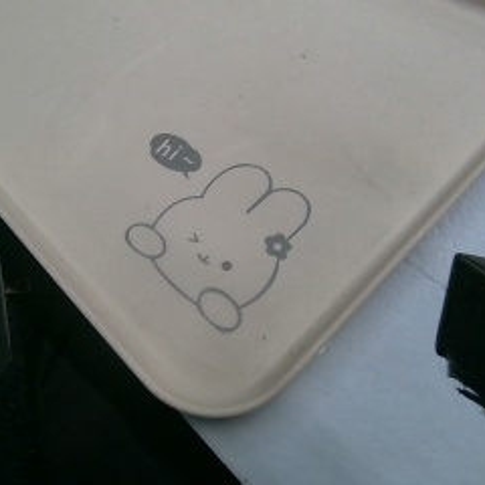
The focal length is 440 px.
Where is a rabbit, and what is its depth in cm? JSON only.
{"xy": [213, 243], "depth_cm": 19.6}
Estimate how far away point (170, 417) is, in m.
0.172
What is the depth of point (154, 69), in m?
0.255
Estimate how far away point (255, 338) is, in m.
0.174
